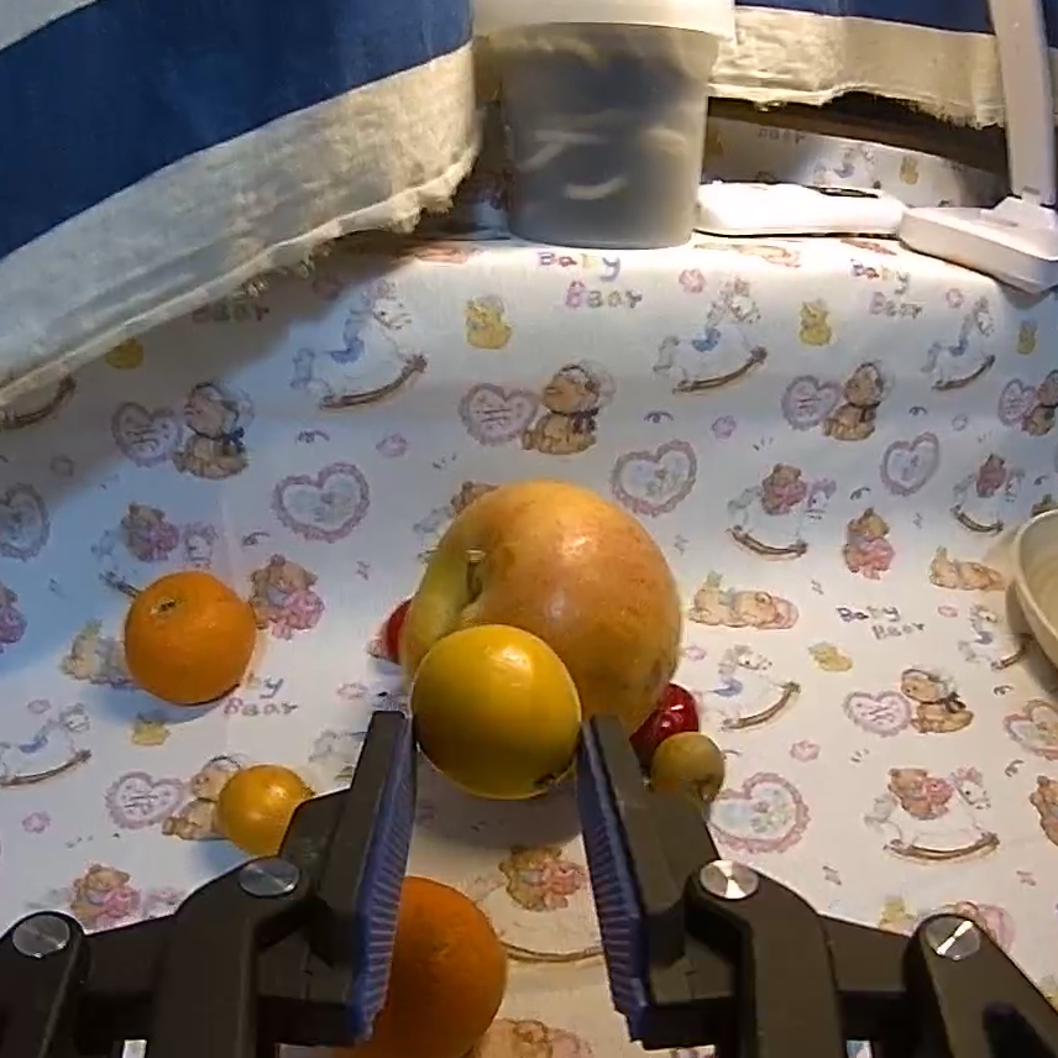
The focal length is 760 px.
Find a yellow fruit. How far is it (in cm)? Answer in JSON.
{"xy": [493, 703], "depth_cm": 11.6}
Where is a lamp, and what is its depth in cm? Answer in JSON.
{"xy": [1016, 240], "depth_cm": 27.0}
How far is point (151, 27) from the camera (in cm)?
17.2
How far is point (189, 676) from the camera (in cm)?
25.5
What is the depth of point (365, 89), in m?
0.20
